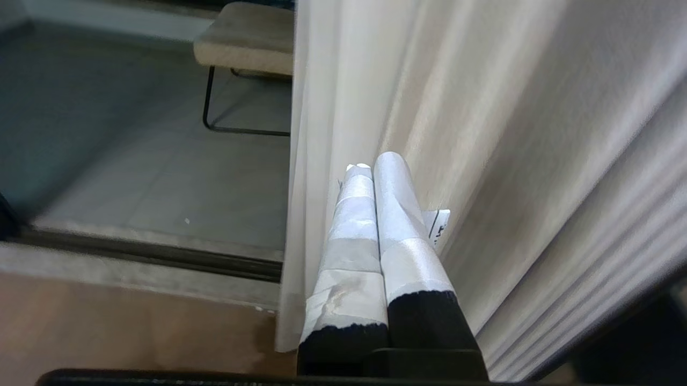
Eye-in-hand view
How far is the surface at 160,135 to the curtain fabric at 483,108, in centimeters?
=> 157.6 cm
From the camera's viewpoint, is the surface at 109,359 closer in than the surface at 457,122?
=> no
Estimate the depth separation of the surface at 199,275 relative to the curtain fabric at 483,108. (Unit: centimeters)
=> 73.5 cm
How far does the camera sit from the surface at 160,135, in centimeters?
=> 156.4 cm
Estimate how far the surface at 457,122 lies from the surface at 109,359 in the physical scene. (Unit: centimeters)
=> 103.3 cm
Find the real distance, not the image one, between the surface at 199,275 and the surface at 268,209. (Unit: centimeters)
=> 36.5 cm
depth from camera for the surface at 268,209
(Unit: centimeters)
=> 133.9 cm
How much more remote from the camera is the surface at 121,164 than the surface at 43,249, in centimeters?
=> 35.0 cm
